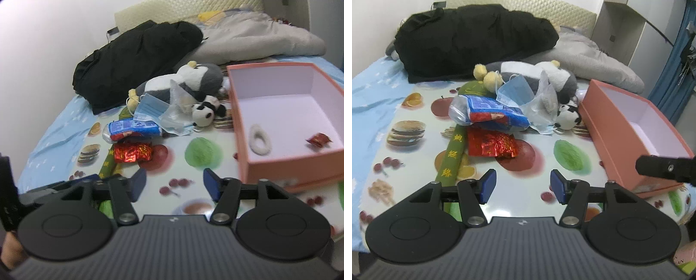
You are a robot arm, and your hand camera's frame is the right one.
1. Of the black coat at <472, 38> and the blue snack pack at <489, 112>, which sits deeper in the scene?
The black coat
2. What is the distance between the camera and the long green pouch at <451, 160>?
24.1 cm
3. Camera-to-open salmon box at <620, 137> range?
30.3 cm
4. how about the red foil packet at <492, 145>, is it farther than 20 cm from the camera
Yes
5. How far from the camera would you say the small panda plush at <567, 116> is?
38.0 cm
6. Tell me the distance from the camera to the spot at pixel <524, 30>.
49.2 cm
